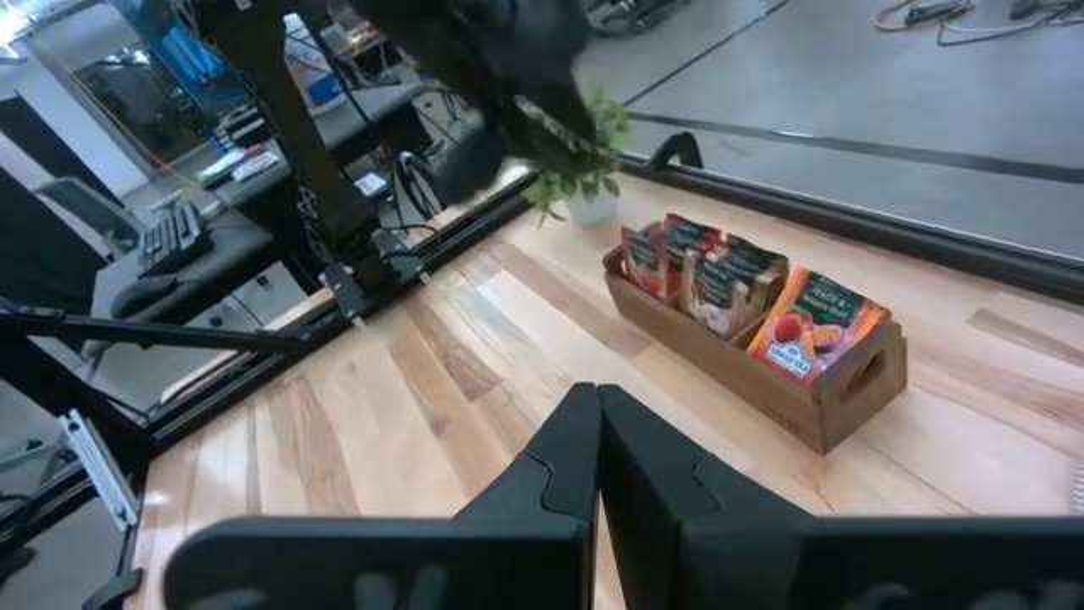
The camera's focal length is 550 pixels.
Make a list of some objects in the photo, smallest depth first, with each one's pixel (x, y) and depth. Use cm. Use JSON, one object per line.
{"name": "brown wooden box", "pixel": [864, 380], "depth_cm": 34.5}
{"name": "tea packet", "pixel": [815, 319], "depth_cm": 36.0}
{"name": "tea packet", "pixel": [681, 236], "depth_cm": 48.1}
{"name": "tea packet", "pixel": [644, 255], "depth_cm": 48.9}
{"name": "black computer mouse", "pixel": [139, 295], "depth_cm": 97.3}
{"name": "black keyboard", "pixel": [180, 238], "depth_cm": 114.3}
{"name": "black office chair", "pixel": [116, 226], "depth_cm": 299.9}

